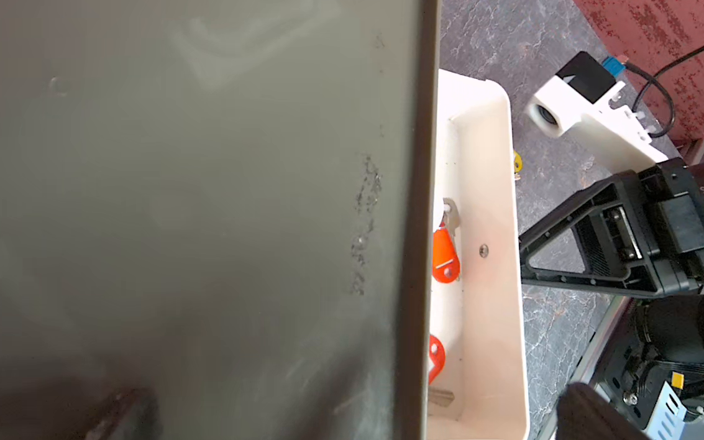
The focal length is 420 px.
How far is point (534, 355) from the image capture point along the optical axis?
414mm

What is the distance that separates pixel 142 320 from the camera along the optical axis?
0.106m

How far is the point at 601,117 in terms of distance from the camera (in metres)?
0.260

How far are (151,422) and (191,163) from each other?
0.059 meters

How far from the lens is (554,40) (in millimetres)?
516

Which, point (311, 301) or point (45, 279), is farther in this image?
point (311, 301)

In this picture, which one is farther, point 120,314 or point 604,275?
point 604,275

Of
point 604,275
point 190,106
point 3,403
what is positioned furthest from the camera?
point 604,275

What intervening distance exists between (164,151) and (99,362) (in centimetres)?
5.0

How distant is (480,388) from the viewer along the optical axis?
28.2cm

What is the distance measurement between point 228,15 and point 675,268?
252 mm

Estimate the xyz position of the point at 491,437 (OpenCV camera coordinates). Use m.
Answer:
(0.081, 0.116, 0.257)

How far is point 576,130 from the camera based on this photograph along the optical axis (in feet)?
0.909

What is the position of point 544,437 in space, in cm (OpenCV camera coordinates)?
(17.5, 18.2, 40.1)

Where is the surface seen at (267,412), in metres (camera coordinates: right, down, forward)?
(-0.022, 0.046, 0.114)

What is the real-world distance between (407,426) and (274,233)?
63mm

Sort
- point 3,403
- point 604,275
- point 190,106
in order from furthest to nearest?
point 604,275 > point 190,106 > point 3,403

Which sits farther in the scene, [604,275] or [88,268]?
[604,275]

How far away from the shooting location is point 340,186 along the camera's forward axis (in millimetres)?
133

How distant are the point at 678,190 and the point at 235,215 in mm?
230

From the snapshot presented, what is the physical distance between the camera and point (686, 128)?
0.615 meters

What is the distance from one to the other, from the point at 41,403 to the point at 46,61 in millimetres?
77

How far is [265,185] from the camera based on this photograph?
0.406 feet
